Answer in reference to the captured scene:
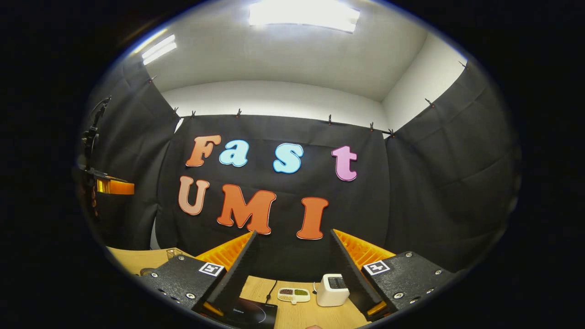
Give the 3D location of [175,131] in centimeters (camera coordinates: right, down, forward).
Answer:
(-103.9, -36.1, 93.7)

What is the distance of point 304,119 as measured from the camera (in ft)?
3.271

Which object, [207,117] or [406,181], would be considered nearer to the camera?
[406,181]

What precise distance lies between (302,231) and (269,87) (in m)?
1.897

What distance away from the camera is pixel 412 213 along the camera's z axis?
621 millimetres

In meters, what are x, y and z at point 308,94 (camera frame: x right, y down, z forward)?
(0.187, -1.069, 1.682)

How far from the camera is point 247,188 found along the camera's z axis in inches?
31.10

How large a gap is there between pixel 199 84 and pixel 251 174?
7.265 ft

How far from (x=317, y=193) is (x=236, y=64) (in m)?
2.046

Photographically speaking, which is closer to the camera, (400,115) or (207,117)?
(207,117)

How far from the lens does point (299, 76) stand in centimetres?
164.4

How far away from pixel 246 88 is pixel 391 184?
2.047 metres

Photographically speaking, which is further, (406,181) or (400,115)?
(400,115)

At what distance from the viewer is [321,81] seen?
168.7 centimetres

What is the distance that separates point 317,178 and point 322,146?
0.241 metres

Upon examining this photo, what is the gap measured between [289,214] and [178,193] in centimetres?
78.4

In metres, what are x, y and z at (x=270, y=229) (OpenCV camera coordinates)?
(-0.129, 0.386, 0.733)

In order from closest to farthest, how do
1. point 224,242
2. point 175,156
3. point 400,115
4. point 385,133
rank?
point 224,242, point 175,156, point 385,133, point 400,115

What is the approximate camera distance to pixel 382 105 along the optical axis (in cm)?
175.7

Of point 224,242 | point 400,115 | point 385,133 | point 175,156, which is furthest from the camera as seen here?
point 400,115

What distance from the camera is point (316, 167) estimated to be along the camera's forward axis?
847 mm

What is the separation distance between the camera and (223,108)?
1525 millimetres

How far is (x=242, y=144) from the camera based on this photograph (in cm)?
89.1
